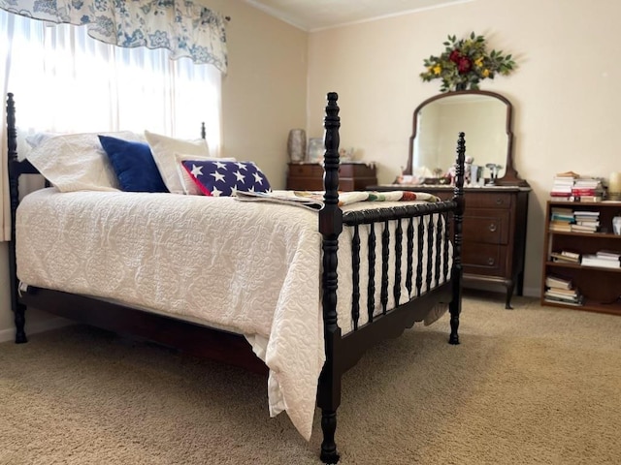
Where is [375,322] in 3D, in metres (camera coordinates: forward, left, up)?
(1.73, -0.24, -0.33)

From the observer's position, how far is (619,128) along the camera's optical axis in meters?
3.22

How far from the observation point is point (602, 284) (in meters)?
3.34

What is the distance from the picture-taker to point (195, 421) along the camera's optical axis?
65.6 inches

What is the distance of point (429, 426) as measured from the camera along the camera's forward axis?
164cm

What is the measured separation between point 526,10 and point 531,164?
1.14 metres

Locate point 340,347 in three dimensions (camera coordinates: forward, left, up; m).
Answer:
(1.48, -0.09, -0.36)

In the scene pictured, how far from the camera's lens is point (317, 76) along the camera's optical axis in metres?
4.49

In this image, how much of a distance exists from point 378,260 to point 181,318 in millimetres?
774

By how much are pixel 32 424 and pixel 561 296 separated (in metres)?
3.17

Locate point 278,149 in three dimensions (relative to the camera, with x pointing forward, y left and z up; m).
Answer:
(4.28, 0.29, 0.76)

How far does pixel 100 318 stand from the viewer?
6.75 ft

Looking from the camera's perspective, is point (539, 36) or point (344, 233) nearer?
point (344, 233)

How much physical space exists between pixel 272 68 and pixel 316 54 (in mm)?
598

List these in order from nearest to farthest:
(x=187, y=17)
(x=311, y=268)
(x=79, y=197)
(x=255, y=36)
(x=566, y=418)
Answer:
(x=311, y=268) → (x=566, y=418) → (x=79, y=197) → (x=187, y=17) → (x=255, y=36)

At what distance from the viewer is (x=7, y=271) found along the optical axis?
2.51 m

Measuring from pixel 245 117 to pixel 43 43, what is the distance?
64.7 inches

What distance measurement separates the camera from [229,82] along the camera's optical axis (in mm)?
3689

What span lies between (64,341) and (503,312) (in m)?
2.70

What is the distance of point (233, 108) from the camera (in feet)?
12.3

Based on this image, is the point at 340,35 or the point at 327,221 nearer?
the point at 327,221

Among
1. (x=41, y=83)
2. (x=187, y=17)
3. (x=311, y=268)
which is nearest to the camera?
(x=311, y=268)

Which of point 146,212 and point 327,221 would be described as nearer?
point 327,221
